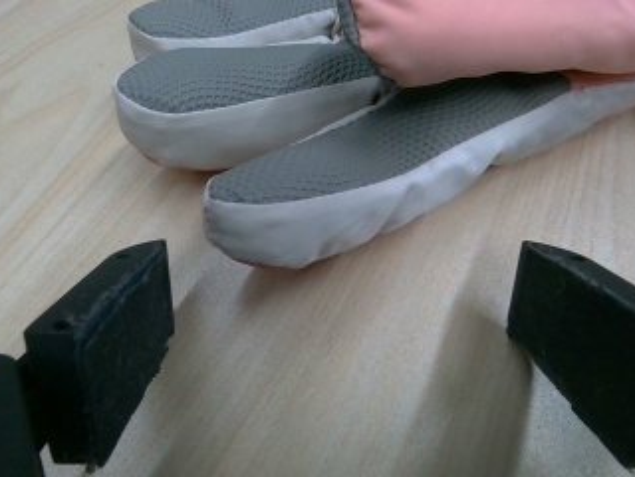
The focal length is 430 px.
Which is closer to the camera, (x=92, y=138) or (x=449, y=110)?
(x=449, y=110)

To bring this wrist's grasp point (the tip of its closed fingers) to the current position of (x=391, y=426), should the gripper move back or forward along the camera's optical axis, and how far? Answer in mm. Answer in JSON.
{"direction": "back", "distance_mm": 20}

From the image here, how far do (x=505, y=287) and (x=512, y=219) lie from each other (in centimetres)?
2.1

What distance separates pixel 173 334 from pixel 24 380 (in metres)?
0.042

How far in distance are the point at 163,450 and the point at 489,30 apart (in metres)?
0.112

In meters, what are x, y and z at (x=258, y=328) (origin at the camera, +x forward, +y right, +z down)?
(0.102, -0.014, 0.022)

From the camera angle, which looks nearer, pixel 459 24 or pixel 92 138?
pixel 459 24

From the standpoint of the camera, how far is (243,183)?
85 millimetres

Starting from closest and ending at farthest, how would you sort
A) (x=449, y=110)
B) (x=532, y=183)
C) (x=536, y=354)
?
(x=536, y=354) → (x=449, y=110) → (x=532, y=183)

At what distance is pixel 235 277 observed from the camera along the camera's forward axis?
0.354ft

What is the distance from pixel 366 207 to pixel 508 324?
0.149ft

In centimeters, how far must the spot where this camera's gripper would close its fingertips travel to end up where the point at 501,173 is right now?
5.5

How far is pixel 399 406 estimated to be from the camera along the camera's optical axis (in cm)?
9.5

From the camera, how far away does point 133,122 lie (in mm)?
95

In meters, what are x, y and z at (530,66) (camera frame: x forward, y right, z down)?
(0.101, 0.050, -0.040)

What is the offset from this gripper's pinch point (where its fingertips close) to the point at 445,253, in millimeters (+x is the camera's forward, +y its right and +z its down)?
(1, 27, -3)

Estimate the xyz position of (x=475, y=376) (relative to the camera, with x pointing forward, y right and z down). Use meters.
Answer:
(0.099, 0.036, 0.031)

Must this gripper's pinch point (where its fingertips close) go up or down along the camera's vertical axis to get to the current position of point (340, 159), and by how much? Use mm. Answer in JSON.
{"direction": "up", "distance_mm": 24}

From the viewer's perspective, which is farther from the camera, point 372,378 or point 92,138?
point 92,138

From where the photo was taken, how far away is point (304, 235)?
0.292 ft

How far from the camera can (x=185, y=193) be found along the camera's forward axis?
11.9 cm

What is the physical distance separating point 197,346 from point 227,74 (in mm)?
64

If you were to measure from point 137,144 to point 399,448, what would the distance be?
90 mm

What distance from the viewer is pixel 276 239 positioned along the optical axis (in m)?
0.088

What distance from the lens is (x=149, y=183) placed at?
12.0 cm

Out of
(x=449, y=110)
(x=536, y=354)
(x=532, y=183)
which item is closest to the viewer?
(x=536, y=354)

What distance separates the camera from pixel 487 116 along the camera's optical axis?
4.17 inches
